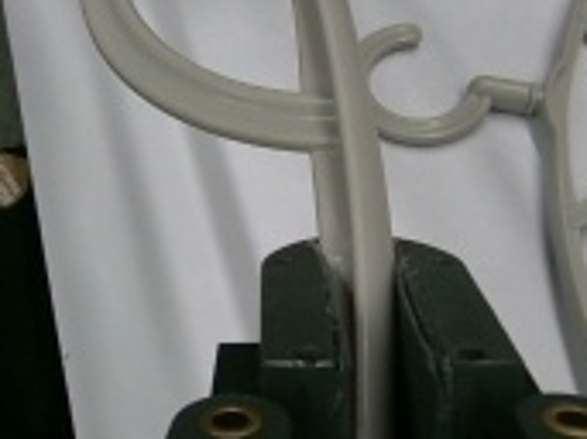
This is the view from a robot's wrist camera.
Operator: For this image, determine the depth of the held bar at 369,348. I need it in cm. Format: JSON
Robot: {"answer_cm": 9.3}
Operator: Can you estimate how far the held bar at 369,348 is from the spot at 581,385? I need it in cm. Format: JSON
Robot: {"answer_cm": 19.2}
Operator: From where the camera stands, is the spot at 581,385 or the spot at 526,138 closer? Format: JSON
Robot: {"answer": "spot at 581,385"}
Operator: Please tell me the depth of the spot at 73,341 as seen from the camera. I need it in cm. Format: JSON
Robot: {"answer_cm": 26.1}
Operator: How far away from the viewer does the spot at 530,173 sit? I need it in cm. Format: JSON
Robot: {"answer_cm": 30.4}
Operator: Not the pixel distance, the real one: how far is the spot at 73,341 from the spot at 18,197? I need it in cm. Format: JSON
Robot: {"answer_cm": 15.2}
Operator: Range to the spot at 550,42? I need it in cm. Format: JSON
Robot: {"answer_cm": 34.2}
Operator: Judging by depth only, is the spot at 18,197 nearer to the viewer than the spot at 60,56? Format: JSON
Robot: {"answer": false}
